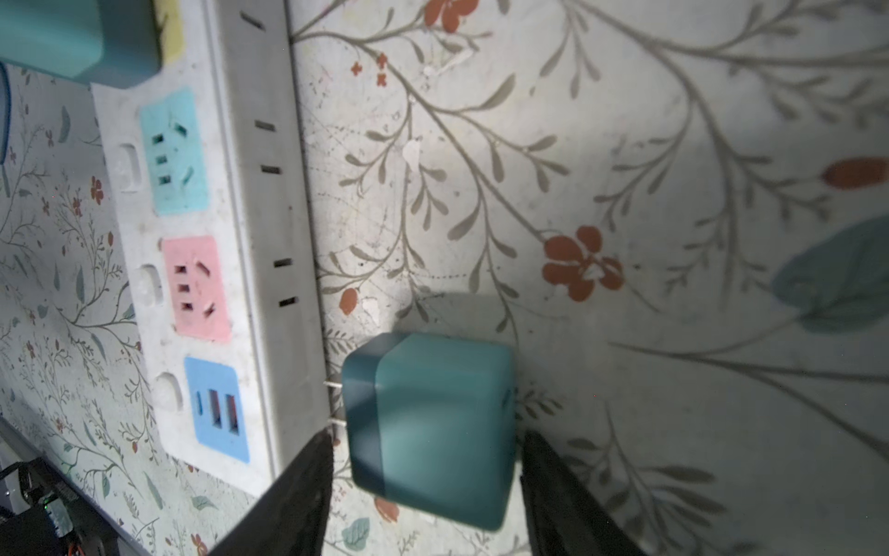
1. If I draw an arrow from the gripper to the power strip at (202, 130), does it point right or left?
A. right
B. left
B.
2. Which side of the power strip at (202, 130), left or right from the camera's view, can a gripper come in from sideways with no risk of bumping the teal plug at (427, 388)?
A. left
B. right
A.
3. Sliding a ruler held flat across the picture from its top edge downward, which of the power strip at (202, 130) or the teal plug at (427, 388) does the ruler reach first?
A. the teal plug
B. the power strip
B.
